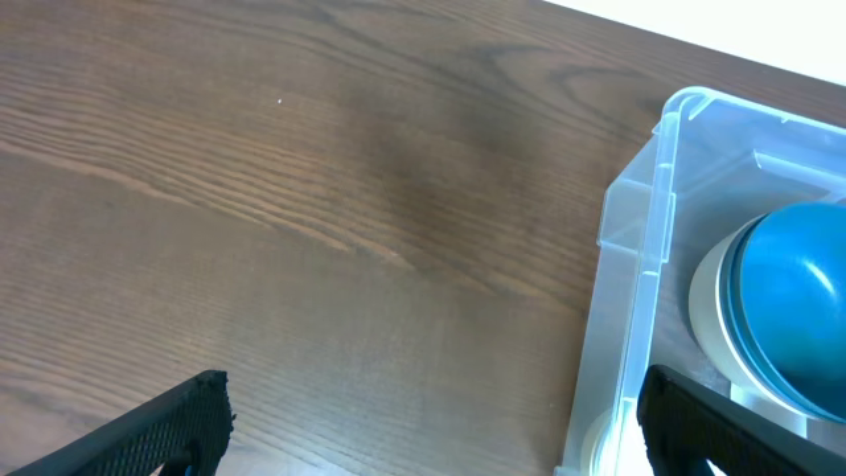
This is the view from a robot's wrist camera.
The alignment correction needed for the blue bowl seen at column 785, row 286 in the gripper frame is 32 cm right and 13 cm down.
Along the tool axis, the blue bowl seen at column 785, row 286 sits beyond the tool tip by 25 cm.
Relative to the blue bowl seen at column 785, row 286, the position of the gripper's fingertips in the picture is lower.
